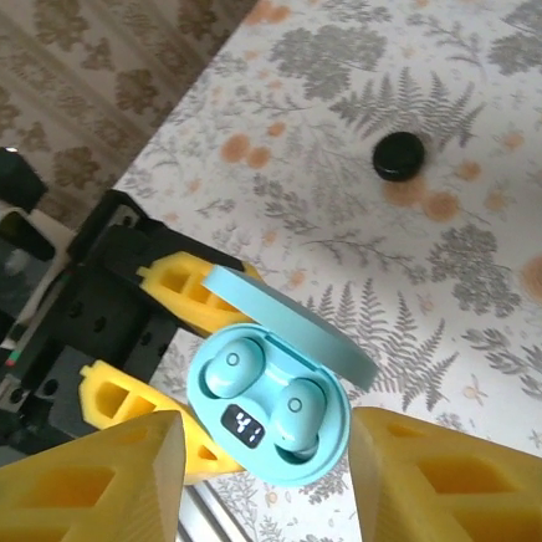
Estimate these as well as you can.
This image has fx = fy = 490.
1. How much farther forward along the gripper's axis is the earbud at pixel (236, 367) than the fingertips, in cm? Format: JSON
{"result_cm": 5.4}
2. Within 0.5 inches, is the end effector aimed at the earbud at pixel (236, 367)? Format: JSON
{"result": false}
